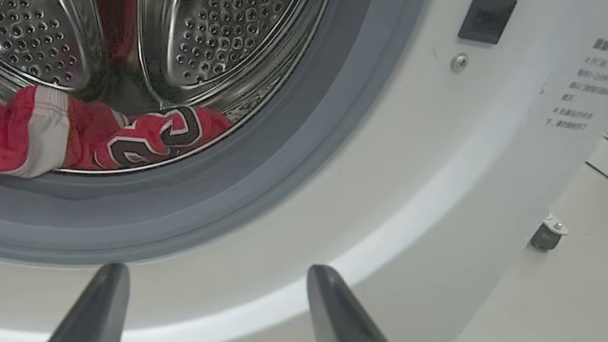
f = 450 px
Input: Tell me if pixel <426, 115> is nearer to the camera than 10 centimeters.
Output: Nope
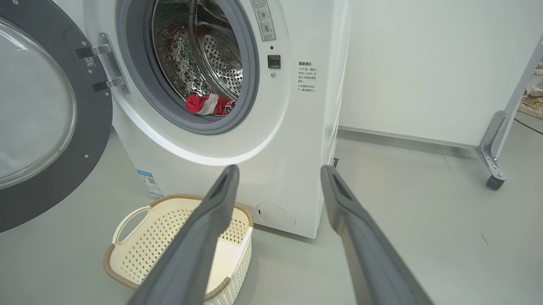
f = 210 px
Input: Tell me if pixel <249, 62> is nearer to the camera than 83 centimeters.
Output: Yep
